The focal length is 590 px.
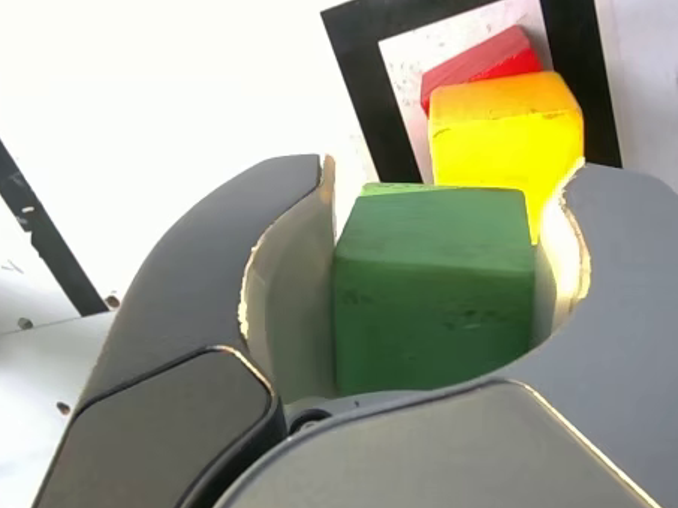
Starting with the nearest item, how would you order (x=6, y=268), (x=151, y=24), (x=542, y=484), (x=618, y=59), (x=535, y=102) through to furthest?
(x=542, y=484)
(x=535, y=102)
(x=618, y=59)
(x=151, y=24)
(x=6, y=268)

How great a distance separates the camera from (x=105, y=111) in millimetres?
262

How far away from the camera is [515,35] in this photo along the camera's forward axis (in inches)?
8.04

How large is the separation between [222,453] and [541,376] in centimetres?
3.5

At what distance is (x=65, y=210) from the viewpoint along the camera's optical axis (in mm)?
295

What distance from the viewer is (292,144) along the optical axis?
255 millimetres

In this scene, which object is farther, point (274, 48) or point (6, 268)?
point (6, 268)

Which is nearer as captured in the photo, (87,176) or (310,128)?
(310,128)

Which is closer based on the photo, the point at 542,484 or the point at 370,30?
the point at 542,484

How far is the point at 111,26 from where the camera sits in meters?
0.24

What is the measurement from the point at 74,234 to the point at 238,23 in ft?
0.48

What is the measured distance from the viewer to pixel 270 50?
23.5 centimetres

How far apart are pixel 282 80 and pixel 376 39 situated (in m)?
0.04

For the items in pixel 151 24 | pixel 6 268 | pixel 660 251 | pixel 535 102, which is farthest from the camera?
pixel 6 268

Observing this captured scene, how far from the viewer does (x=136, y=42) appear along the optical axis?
0.24m

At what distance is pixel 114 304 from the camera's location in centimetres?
32.3

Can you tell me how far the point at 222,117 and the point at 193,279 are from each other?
184 millimetres

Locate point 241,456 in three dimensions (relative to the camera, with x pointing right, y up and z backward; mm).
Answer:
(-11, -22, -64)

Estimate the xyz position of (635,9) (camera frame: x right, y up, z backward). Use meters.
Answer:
(0.107, 0.088, -0.205)

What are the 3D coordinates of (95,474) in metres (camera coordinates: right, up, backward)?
(-0.026, -0.023, -0.063)

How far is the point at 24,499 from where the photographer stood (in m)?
0.45

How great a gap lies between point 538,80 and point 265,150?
0.411 ft

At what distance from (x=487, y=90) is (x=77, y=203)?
21.3cm
